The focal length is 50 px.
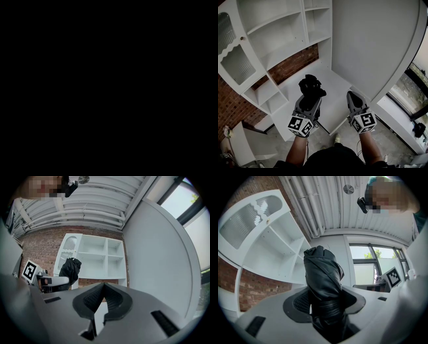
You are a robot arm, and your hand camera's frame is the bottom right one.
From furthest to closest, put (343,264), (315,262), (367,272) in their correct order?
(367,272) → (343,264) → (315,262)

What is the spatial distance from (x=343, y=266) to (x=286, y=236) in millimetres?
1126

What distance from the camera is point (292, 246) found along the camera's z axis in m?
0.605

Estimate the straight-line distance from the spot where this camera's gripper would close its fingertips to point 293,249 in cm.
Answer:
62.1

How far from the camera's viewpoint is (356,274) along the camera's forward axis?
3.768 feet

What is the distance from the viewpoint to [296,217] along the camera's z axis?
81.8cm

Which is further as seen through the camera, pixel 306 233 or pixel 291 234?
pixel 306 233

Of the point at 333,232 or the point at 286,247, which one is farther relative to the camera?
the point at 333,232

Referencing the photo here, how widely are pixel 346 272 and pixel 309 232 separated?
1505 millimetres

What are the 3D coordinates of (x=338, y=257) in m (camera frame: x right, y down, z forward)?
(0.331, -0.057, 1.077)

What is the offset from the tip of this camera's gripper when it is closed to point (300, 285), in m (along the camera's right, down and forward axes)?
(-0.350, 0.306, 0.525)

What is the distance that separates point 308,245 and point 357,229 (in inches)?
60.80

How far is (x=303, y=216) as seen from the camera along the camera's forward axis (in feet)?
2.780

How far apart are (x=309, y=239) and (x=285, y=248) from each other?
116.6 cm

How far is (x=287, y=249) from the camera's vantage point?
450mm

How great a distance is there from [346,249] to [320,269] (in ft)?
4.023

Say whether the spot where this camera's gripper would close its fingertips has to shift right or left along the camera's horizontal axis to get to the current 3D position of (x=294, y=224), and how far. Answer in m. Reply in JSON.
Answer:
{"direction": "left", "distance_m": 0.364}

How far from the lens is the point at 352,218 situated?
1059 mm

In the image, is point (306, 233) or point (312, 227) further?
point (306, 233)

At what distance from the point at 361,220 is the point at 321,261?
189.4 cm

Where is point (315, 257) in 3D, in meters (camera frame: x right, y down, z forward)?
(-0.015, -0.005, 0.096)

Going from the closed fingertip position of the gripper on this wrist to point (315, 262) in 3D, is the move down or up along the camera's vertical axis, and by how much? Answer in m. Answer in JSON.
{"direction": "up", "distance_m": 0.050}

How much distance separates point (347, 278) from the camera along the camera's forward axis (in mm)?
847

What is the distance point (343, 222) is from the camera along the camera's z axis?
124.3 centimetres

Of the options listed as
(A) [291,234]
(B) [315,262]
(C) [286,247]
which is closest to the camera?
(B) [315,262]

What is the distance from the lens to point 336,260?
1.063 metres

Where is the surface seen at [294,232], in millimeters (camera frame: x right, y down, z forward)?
(-418, -396, 588)
